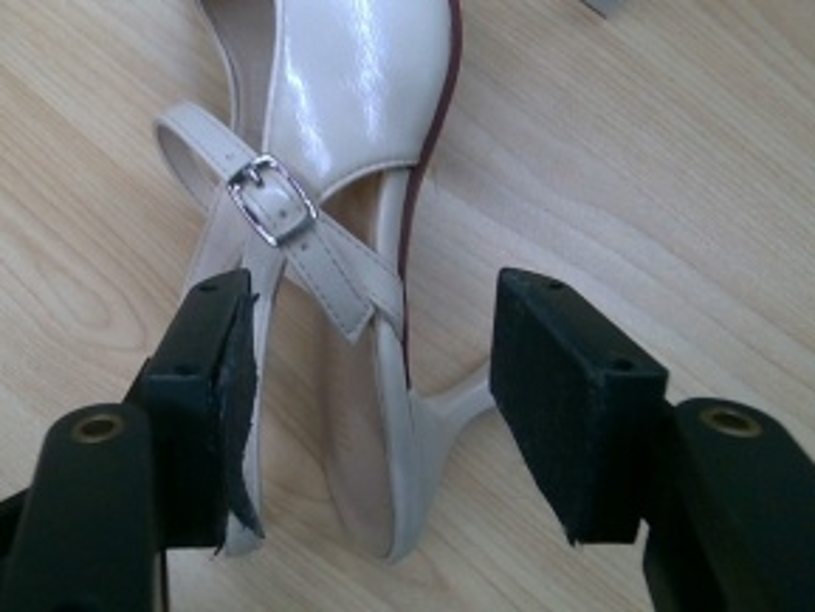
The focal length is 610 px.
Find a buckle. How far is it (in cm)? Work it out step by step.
Pixel: (263, 167)
Opposite edges: (246, 167), (297, 234)
Size in the image = √((297 − 246)² + (234 − 167)²) = 84 px
True size ≈ 1.7 cm
Distance from the camera = focal length × true size / size in the image = 610 × 1.7 / 84 = 12.3 cm
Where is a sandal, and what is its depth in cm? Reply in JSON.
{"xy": [331, 15], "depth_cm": 13.8}
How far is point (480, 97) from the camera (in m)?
0.209
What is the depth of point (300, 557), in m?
0.183
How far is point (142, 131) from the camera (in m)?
0.203
